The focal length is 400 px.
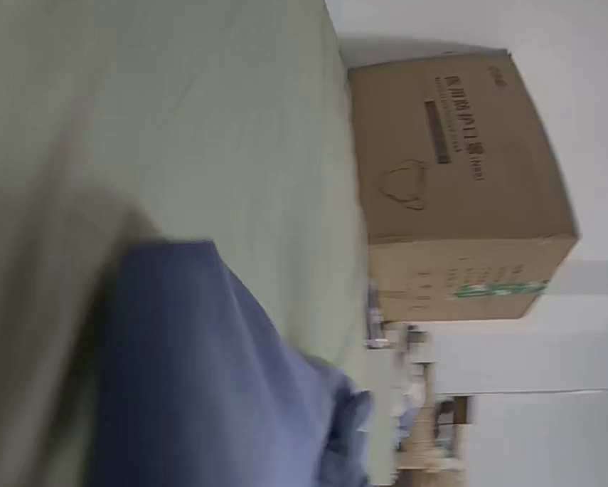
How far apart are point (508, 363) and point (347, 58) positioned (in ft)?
9.690

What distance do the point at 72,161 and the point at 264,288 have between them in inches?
6.42

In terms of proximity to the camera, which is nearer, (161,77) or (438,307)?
(161,77)

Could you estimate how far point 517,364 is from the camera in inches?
121.82

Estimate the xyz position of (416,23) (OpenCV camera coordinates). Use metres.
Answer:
(0.322, -0.614, 1.017)

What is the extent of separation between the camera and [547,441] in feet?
9.081

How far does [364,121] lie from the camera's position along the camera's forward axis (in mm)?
1049

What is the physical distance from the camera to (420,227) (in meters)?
0.866

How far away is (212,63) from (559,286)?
2802 mm

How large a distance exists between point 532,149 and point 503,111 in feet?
0.443

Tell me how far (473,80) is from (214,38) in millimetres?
1025

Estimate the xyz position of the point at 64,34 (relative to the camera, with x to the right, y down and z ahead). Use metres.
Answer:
(-0.069, -0.071, 0.104)

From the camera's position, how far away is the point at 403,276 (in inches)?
39.18

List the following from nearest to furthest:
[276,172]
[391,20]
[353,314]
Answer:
[276,172] < [353,314] < [391,20]

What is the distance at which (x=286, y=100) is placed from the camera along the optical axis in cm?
35.7

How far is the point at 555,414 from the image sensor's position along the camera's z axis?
9.377ft

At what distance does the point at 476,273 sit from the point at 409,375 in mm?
453

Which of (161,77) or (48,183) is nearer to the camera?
(48,183)

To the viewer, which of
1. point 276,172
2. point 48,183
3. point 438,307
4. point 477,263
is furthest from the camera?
point 438,307

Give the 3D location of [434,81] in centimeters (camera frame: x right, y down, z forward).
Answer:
(36.8, -46.0, 106.4)

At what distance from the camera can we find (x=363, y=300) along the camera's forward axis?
800 millimetres

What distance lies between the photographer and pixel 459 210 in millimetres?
863

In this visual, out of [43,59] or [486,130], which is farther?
[486,130]
